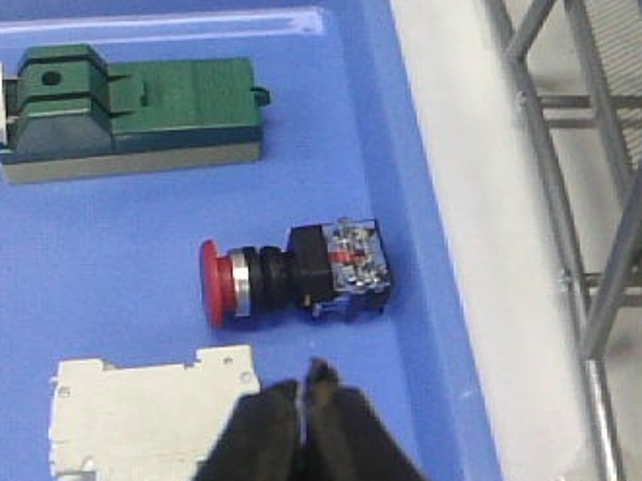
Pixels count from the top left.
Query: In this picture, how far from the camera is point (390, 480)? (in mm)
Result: It's about 93 mm away.
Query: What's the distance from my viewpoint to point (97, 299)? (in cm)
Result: About 40.9 cm from the camera.
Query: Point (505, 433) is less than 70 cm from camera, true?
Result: Yes
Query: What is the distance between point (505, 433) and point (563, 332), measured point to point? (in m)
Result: Around 0.055 m.
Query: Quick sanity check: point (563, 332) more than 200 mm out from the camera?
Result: Yes
